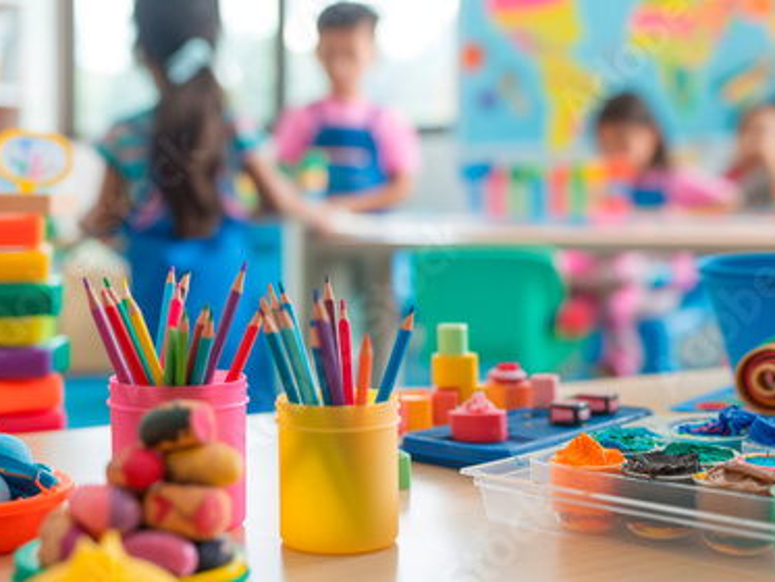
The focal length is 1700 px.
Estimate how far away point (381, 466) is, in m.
1.18
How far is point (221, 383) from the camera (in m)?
1.21
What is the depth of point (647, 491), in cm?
119.2
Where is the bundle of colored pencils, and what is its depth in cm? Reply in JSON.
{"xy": [171, 335], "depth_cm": 119.1}
